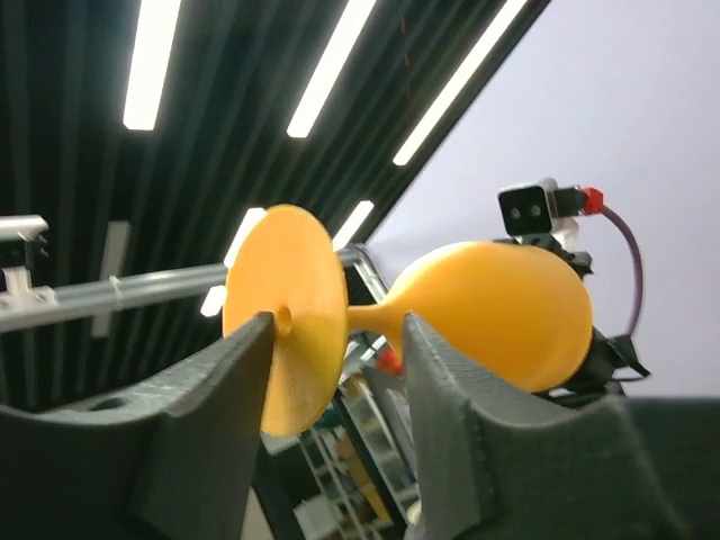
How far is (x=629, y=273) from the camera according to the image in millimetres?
586

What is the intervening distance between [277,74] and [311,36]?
0.235 metres

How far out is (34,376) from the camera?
3.065 metres

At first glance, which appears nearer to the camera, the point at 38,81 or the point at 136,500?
the point at 136,500

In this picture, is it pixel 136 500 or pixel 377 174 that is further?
pixel 377 174

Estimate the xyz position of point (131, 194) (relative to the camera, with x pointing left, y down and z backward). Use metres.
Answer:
(1.142, -0.369, -2.200)

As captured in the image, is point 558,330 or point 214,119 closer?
point 558,330

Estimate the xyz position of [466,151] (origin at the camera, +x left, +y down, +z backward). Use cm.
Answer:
(-18.6, -19.7, -74.3)

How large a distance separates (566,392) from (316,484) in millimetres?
4435

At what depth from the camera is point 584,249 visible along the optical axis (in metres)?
0.626

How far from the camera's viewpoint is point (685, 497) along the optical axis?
3.1 cm

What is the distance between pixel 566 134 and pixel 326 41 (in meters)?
1.775

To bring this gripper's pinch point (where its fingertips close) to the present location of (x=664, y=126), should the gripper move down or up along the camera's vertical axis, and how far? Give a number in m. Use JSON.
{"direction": "up", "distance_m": 0.191}

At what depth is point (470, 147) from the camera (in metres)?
0.734

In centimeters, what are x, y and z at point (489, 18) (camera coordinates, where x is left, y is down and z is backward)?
(-77.7, -145.0, -253.0)

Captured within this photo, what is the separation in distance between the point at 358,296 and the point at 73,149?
129.64 inches

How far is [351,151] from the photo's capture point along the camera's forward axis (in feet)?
9.138

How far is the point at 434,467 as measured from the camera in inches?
4.09

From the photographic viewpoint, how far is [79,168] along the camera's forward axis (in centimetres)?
195.4

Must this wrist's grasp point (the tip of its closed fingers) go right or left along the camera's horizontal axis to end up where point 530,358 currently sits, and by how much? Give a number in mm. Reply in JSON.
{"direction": "right", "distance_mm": 82}

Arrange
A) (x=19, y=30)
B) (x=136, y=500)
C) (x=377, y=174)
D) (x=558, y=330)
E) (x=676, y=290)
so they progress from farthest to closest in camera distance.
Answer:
(x=377, y=174) → (x=19, y=30) → (x=676, y=290) → (x=558, y=330) → (x=136, y=500)

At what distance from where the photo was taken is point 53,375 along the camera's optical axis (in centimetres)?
316.6

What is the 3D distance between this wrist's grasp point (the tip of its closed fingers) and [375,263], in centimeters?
80.5

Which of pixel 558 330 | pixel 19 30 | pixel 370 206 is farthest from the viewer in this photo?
pixel 370 206

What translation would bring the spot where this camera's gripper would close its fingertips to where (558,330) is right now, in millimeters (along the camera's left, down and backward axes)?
(-99, 9, -50)

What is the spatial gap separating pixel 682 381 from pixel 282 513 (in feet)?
13.106

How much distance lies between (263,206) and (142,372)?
209.0 cm
